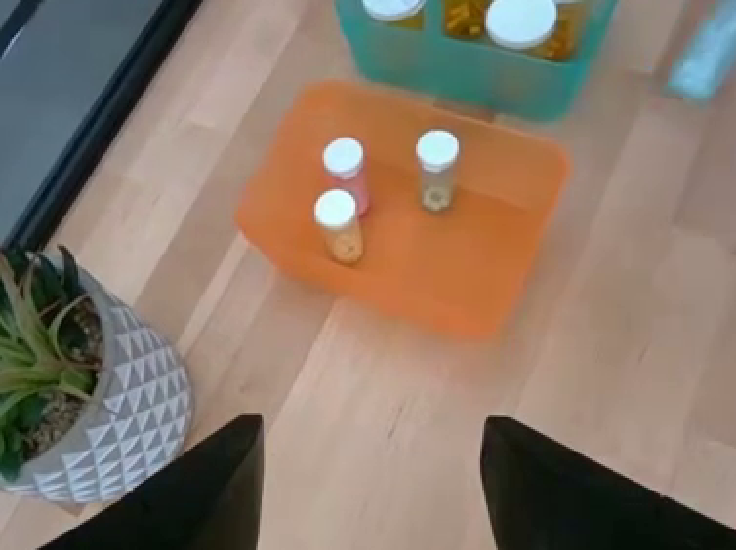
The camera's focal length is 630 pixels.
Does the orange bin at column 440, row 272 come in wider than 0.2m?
no
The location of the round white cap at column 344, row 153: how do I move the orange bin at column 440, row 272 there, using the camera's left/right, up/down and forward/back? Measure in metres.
0.069 left, 0.075 up, 0.029 back
